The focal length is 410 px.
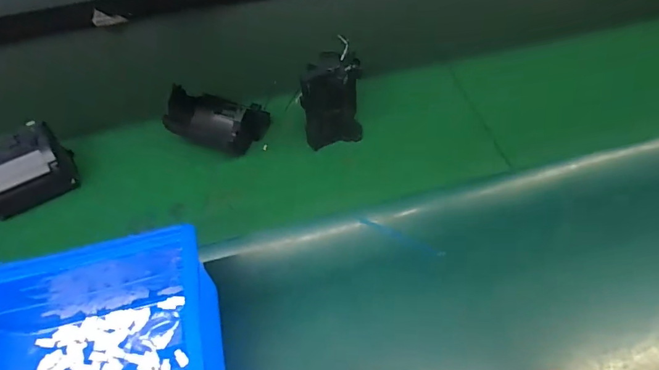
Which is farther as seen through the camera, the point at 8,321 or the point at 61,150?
the point at 61,150

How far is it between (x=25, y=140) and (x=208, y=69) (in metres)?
0.267

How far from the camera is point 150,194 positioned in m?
0.321

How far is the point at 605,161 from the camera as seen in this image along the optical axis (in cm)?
29.6

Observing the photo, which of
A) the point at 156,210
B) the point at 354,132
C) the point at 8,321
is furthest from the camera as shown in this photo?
the point at 354,132

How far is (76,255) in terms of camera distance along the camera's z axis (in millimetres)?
209

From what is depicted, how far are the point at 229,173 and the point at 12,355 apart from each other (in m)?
0.176

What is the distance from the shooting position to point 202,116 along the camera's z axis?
0.359 meters

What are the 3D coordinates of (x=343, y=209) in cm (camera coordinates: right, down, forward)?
(1.0, 1.8, 30.8)

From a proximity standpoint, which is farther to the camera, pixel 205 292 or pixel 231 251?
pixel 231 251

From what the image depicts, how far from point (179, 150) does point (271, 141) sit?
7.6 cm

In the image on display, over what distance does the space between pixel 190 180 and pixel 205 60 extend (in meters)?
0.257

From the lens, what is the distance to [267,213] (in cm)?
30.9

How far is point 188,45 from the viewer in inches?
20.14

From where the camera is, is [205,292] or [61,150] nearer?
[205,292]

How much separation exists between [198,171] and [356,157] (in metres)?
0.129

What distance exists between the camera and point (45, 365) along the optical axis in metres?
0.241

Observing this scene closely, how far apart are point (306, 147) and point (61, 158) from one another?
18.5 cm

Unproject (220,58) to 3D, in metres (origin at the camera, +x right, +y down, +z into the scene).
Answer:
(-0.142, -0.165, 0.540)

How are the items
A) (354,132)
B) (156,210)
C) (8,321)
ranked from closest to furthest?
(8,321) < (156,210) < (354,132)

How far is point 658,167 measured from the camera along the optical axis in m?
0.296

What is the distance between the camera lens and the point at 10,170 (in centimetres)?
30.1

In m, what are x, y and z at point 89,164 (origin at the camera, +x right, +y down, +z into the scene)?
(-0.196, -0.017, 0.337)
